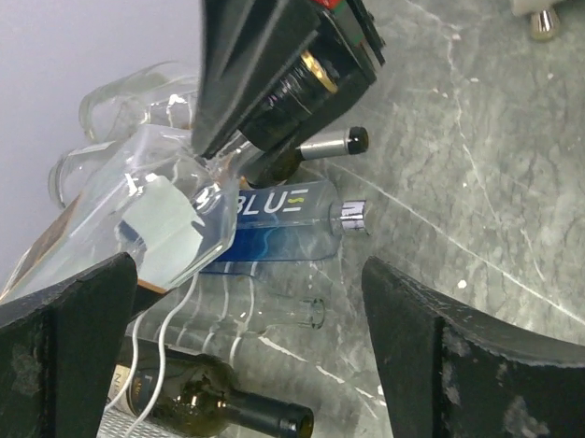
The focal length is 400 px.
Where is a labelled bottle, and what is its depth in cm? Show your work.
Pixel: (296, 219)
Opposite edges: (290, 185), (292, 259)
Span in pixels = sqrt((292 - 290)^2 + (259 - 185)^2) = 74 px
Physical span: about 7.5 cm
Depth = focal length * physical span / span in pixels = 400 * 7.5 / 74 = 40.5 cm
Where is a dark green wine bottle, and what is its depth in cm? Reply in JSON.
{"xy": [203, 404], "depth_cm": 34.9}
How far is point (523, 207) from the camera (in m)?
0.342
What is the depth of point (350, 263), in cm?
40.7
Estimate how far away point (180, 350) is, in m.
0.399
